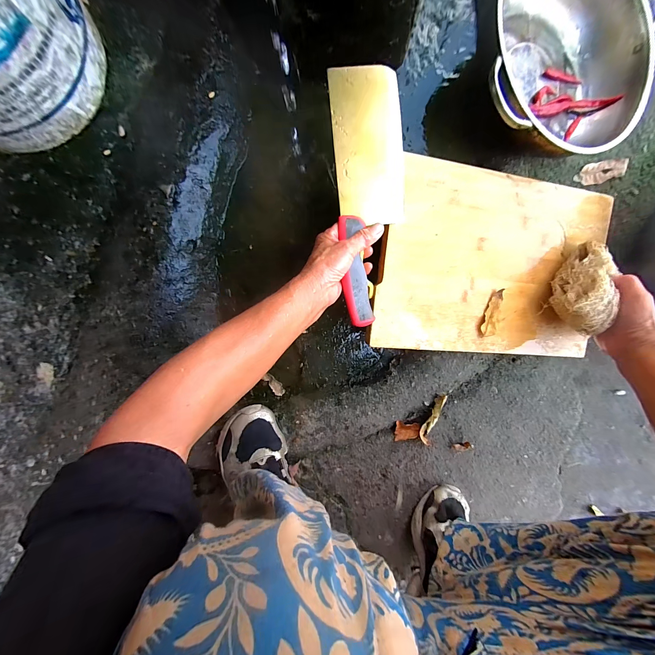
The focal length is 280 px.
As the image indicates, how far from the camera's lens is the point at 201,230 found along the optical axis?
0.41 meters

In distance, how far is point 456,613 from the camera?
280 mm

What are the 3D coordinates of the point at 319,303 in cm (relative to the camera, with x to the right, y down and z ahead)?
(-0.9, -2.8, 31.7)

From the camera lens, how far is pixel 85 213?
16.22 inches

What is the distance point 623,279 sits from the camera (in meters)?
0.37

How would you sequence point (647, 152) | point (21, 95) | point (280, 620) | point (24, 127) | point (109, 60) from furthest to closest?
point (647, 152) > point (109, 60) > point (24, 127) > point (21, 95) > point (280, 620)

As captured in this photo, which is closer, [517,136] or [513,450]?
[517,136]

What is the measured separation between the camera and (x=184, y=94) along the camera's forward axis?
37.3cm

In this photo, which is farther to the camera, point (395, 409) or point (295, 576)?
point (395, 409)

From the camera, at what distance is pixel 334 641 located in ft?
0.31

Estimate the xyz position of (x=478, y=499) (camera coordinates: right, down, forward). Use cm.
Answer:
(27.3, 31.1, 50.1)

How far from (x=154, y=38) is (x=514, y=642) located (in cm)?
82.8

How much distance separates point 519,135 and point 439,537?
2.005 ft

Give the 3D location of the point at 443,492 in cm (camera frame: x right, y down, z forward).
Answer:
(19.9, 28.4, 47.5)

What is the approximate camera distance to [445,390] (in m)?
0.47

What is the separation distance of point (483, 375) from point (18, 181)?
30.63 inches

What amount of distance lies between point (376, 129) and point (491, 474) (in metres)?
0.58

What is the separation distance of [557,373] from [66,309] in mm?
807

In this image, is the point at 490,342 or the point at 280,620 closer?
the point at 280,620

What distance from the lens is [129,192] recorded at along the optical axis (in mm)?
398

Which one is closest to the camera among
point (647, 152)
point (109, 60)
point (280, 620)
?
point (280, 620)

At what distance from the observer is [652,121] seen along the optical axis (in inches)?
17.49

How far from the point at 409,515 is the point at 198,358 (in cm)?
48.4
